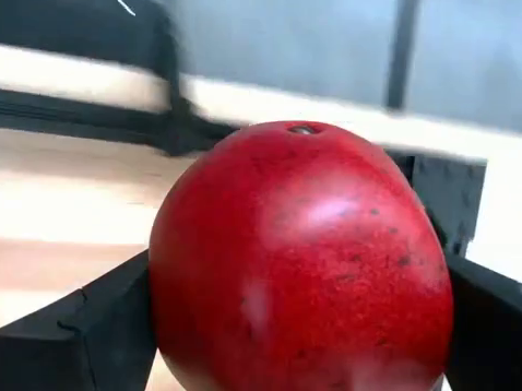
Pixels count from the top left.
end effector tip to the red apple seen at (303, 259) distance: 0.045 m.
